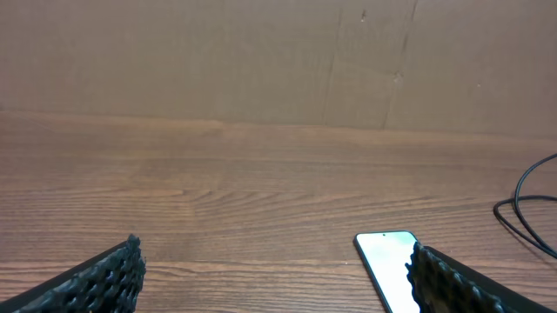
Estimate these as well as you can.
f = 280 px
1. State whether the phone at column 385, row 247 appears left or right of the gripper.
Right.
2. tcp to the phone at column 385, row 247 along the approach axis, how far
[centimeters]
Approx. 17.5 cm.
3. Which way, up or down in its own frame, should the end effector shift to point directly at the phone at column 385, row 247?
Down.
